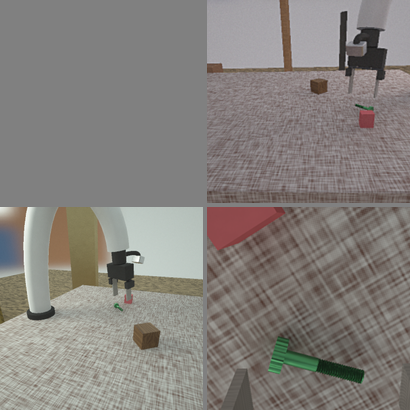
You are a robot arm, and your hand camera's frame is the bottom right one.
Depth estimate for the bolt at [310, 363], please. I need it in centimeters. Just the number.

16.0

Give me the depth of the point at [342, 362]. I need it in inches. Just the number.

6.8

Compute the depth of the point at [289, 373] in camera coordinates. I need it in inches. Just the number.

7.0

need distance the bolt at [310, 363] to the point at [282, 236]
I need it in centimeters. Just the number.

6.8

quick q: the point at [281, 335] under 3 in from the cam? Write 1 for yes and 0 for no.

0

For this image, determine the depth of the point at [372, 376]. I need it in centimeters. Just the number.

17.6

